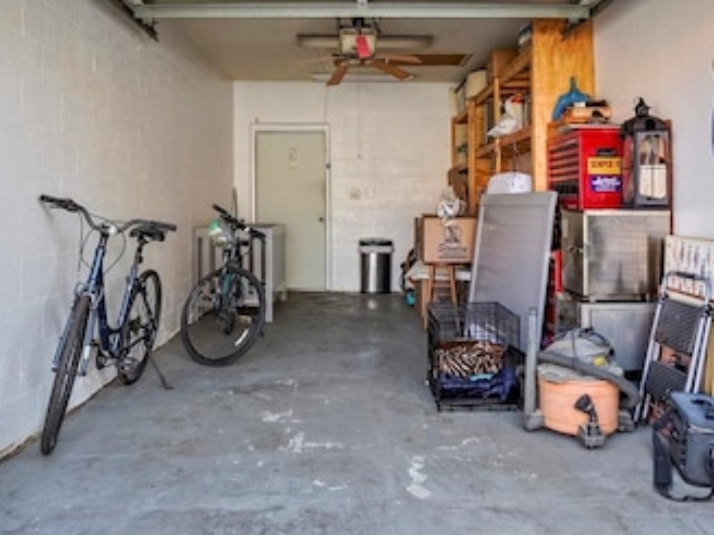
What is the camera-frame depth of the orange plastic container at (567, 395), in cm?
243.8
